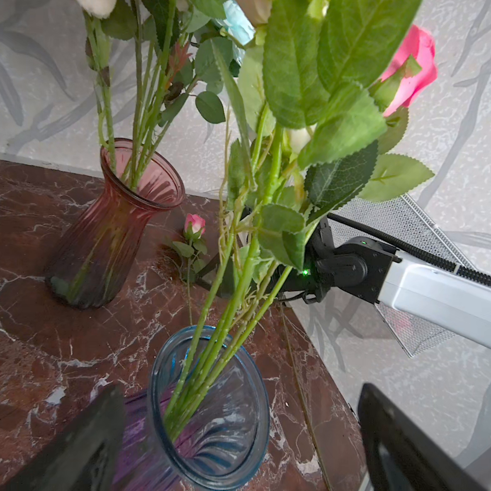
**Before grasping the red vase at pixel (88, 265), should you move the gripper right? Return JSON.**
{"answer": false}

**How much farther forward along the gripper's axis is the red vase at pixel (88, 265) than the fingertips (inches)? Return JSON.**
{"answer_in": 9.6}

